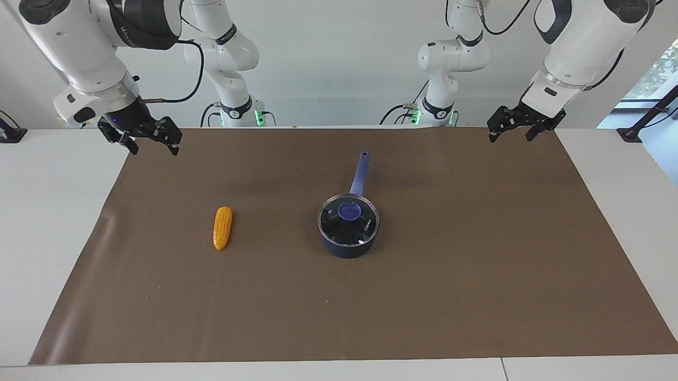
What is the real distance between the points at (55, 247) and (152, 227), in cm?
26.0
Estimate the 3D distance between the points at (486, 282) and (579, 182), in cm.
54.9
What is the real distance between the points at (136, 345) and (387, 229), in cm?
71.8
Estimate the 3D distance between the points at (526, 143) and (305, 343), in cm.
104.4
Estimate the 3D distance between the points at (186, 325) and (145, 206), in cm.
41.8
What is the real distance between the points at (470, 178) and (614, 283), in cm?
48.5
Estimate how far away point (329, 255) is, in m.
0.938
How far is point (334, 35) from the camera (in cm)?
160.2
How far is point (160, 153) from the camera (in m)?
1.150
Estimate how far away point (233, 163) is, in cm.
113.6
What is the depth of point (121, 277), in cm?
88.6
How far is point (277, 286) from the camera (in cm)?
88.3
